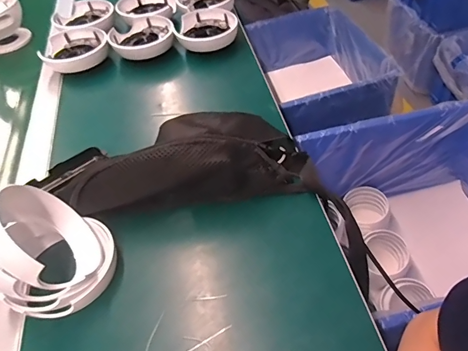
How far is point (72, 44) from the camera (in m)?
0.683
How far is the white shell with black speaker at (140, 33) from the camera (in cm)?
70.5
